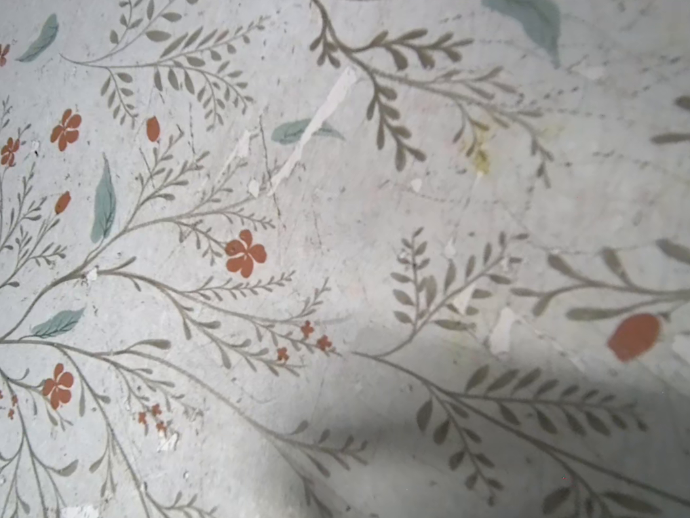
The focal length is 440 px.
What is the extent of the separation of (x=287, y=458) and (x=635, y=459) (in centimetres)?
8.1

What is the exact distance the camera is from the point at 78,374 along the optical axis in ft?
0.494

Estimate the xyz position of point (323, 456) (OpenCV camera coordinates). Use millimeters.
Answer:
(-6, 49, 112)

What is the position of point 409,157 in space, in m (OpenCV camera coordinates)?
(0.017, -0.025, 0.122)

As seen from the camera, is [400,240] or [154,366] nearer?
[400,240]

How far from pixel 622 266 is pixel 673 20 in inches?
2.08

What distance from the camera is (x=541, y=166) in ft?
0.356

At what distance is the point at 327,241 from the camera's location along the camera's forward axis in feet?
0.411

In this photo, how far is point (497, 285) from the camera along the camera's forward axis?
106 mm

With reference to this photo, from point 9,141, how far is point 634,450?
246 millimetres

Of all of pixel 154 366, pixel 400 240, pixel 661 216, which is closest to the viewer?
pixel 661 216

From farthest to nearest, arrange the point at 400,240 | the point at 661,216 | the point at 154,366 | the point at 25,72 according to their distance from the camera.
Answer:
the point at 25,72
the point at 154,366
the point at 400,240
the point at 661,216

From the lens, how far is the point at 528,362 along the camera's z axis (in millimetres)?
100

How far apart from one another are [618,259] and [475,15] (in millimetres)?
70

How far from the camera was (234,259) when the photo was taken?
5.35 inches

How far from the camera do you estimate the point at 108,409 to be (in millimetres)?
143

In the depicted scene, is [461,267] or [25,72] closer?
[461,267]

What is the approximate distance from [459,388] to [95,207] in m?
0.142

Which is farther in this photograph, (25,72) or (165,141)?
(25,72)

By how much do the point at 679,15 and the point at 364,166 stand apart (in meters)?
0.076

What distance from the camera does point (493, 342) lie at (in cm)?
10.4

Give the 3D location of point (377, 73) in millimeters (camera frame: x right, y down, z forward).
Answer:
(9, -49, 131)

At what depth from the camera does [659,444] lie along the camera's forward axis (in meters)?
0.088
